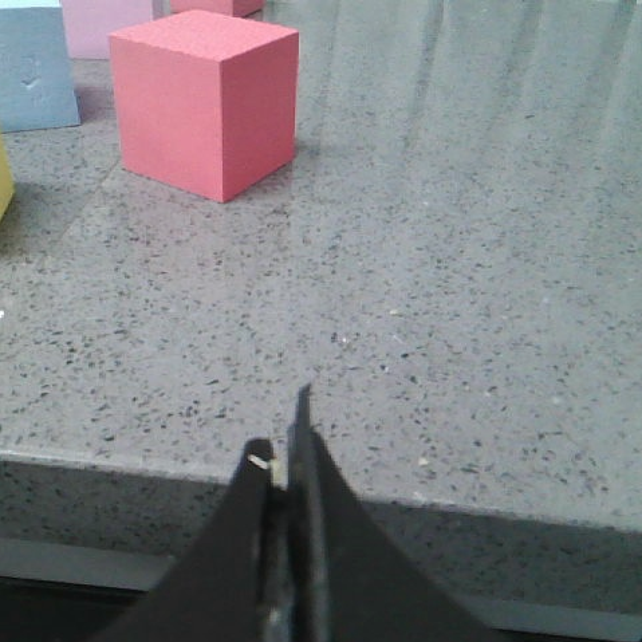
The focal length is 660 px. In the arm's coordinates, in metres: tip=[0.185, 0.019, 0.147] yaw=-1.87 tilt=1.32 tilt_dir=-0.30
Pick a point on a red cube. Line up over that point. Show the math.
Red cube: at (204, 79)
Going straight down, the gripper lands at: (289, 621)
Gap right in the picture: about -0.031 m
Gap up in the picture: about 0.191 m
Picture right, in the arm's axes = (cos(yaw), sin(yaw)) = (cos(-1.87), sin(-1.87)) = (-0.295, -0.956)
Picture up, in the arm's axes = (-sin(yaw), cos(yaw)) = (0.956, -0.295)
Move = gap right * picture right + gap up * picture up = -0.031 * (-0.295, -0.956) + 0.191 * (0.956, -0.295) = (0.192, -0.027) m
New position = tip + move = (0.185, 0.019) + (0.192, -0.027) = (0.377, -0.008) m
Length of the move = sqrt(0.192^2 + (-0.027)^2) = 0.194 m
Already lined up (within 0.02 m)? 0.194 >= 0.02, so no
